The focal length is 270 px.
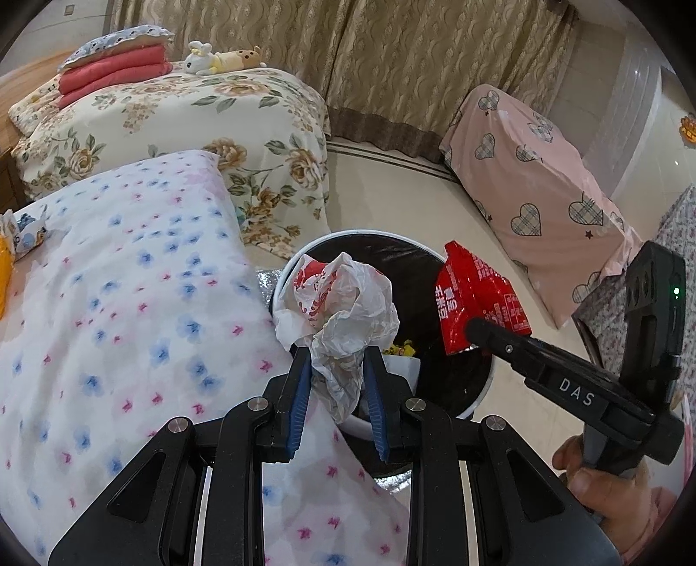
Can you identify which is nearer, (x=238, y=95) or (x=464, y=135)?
(x=238, y=95)

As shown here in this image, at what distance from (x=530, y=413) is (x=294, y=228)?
43.33 inches

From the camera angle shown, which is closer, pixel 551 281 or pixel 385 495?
pixel 385 495

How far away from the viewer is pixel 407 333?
0.324m

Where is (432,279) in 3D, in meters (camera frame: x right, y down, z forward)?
(0.109, -0.008, 0.285)

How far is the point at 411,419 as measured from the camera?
7.2cm

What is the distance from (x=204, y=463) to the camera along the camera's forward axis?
0.062 meters

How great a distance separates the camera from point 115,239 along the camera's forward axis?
0.174m

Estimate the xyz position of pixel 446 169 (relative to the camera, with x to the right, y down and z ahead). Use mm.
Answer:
(910, -959, 1911)

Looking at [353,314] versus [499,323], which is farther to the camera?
[499,323]

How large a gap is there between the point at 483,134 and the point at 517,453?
1.900 m

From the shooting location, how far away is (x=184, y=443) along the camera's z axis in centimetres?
5.6

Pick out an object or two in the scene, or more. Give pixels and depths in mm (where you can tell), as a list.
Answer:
- floral bed (196, 131): 633 mm
- small wrapper (22, 227)
- dotted white sheet (109, 305): 137 mm
- bin (479, 396): 175 mm
- pink heart-print cover (535, 174): 1017 mm

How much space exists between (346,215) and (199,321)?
3.384 ft

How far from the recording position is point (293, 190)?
2.552 feet

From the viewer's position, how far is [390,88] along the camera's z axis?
1485mm

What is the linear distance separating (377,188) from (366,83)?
876 mm

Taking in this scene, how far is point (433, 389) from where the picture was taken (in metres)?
0.245
